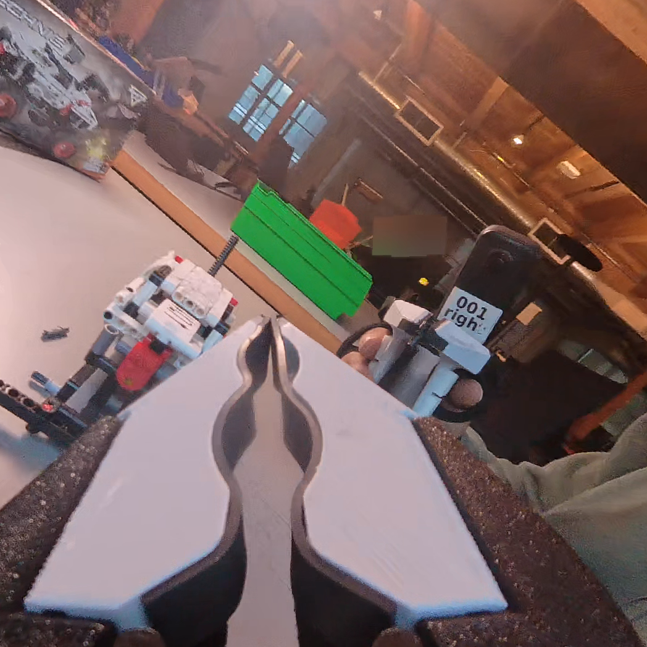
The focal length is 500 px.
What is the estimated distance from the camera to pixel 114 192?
2.331 feet

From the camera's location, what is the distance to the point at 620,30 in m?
3.71

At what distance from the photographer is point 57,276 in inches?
15.00

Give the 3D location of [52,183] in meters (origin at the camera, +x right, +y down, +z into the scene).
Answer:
(-0.307, -0.153, 0.553)

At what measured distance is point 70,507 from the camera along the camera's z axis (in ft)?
0.23

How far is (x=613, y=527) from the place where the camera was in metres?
0.32

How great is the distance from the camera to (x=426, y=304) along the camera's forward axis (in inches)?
155.74

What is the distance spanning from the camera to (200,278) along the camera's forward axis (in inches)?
12.88

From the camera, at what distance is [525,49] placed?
4.26 metres

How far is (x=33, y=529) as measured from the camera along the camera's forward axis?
0.07m
